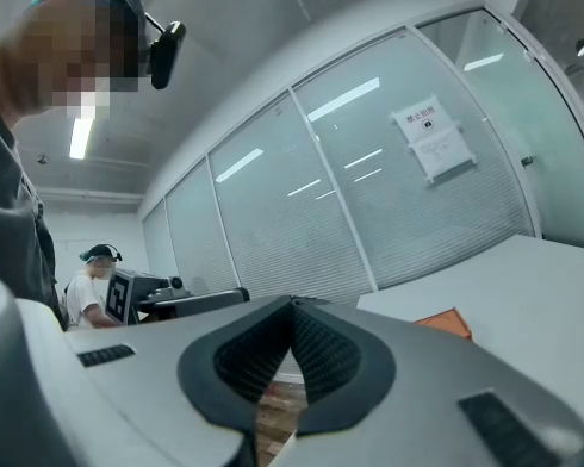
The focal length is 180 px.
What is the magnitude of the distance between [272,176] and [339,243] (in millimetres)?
703

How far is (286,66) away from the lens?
1.16 meters

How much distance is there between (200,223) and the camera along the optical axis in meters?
1.79

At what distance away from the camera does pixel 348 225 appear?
110.9cm

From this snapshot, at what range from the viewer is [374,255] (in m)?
1.06

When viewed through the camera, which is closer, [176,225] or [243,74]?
[243,74]

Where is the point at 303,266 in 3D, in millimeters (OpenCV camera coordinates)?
(80, 234, 1283)

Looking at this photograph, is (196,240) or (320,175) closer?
(320,175)

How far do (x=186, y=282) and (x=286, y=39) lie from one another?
289.4 cm

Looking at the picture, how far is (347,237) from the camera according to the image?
3.676ft

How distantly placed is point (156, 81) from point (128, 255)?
137.89 inches

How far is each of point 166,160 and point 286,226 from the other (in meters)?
2.15

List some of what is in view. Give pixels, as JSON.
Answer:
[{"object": "orange box", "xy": [446, 321]}]

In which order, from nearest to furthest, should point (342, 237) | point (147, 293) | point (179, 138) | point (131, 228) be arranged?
point (147, 293), point (342, 237), point (179, 138), point (131, 228)

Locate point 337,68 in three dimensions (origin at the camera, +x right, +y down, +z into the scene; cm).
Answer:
(35.6, -122.6, 99.3)

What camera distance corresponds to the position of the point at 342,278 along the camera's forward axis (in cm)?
116.1

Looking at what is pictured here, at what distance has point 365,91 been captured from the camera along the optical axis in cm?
93.9

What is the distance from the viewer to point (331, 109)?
1.06 m
